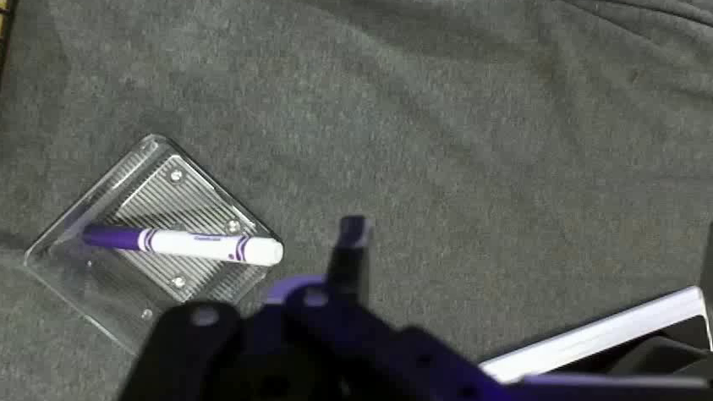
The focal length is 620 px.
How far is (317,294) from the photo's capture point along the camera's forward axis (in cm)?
11.7

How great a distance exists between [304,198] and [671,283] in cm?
30.6

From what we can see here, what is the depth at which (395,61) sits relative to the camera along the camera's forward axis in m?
0.436

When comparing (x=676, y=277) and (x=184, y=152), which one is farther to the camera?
(x=676, y=277)

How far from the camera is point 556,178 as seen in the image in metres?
0.463

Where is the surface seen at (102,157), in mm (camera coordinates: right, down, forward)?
(-163, -28, 424)

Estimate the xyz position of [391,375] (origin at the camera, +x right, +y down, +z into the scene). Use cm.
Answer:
(0.5, 2.4, 8.8)

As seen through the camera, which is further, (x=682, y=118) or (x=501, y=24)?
(x=682, y=118)

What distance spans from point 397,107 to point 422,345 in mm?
358

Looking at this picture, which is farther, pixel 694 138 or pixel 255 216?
pixel 694 138

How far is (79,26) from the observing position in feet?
1.347

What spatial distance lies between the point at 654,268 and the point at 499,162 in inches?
6.37

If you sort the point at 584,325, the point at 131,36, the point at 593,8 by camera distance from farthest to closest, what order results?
1. the point at 584,325
2. the point at 593,8
3. the point at 131,36

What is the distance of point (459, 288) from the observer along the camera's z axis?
18.39 inches

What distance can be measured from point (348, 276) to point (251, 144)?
0.317 m

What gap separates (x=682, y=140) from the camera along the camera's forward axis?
0.469 metres

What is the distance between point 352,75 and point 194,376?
0.357 metres

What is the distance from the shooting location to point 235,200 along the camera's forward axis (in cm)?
43.6

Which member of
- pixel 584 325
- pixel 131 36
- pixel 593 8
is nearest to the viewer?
pixel 131 36

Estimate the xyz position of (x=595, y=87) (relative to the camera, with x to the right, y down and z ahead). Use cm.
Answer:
(18.3, -8.6, 45.4)

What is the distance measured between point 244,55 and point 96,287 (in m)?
0.181

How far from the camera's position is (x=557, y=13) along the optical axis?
44.1cm

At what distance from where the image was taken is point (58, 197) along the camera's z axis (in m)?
0.424
